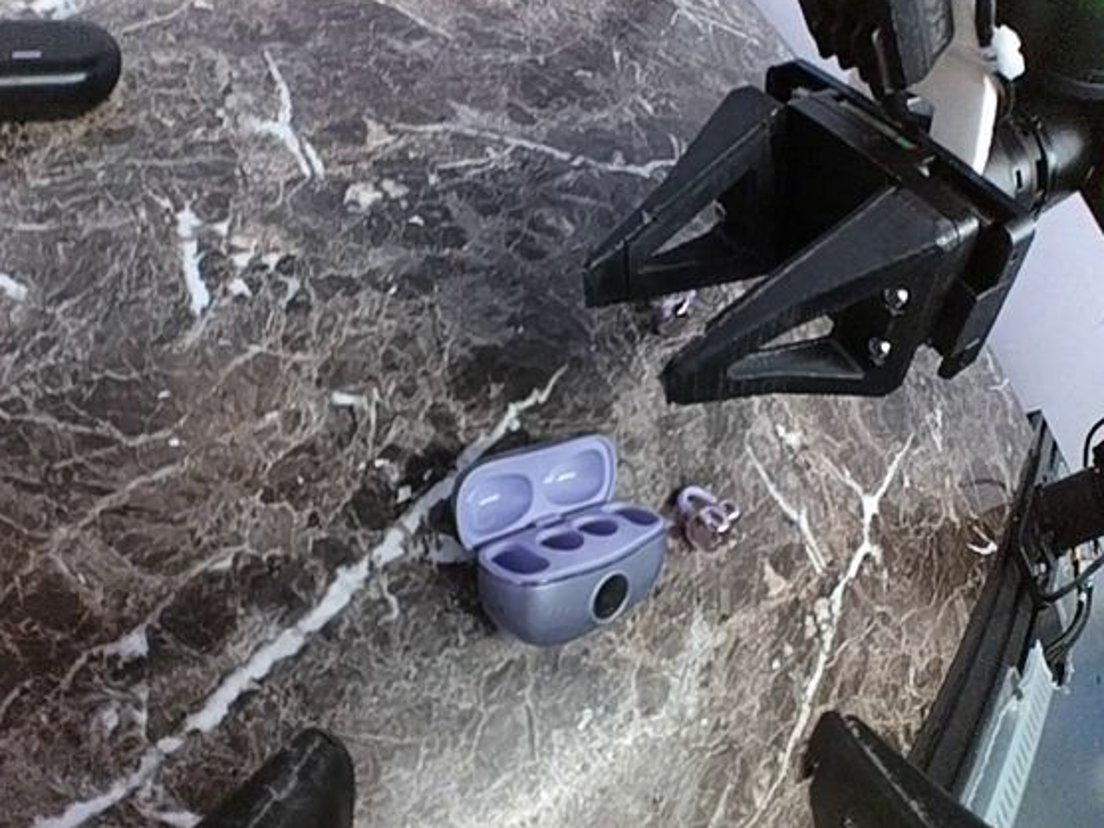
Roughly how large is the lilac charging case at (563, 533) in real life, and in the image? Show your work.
Actual span ≈ 5.5 cm
Edges: (533, 448), (596, 626)
Span in pixels = √((596 − 533)² + (626 − 448)²) = 189 px
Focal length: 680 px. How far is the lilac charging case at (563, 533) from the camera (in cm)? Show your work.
Distance = focal length × actual span / span in pixels = 680 × 5.5 / 189 = 19.8 cm
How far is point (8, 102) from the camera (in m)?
0.148
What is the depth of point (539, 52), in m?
0.346
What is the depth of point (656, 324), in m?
0.294
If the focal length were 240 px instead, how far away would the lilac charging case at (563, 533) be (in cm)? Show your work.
Distance = focal length × actual span / span in pixels = 240 × 5.5 / 189 = 7.0 cm
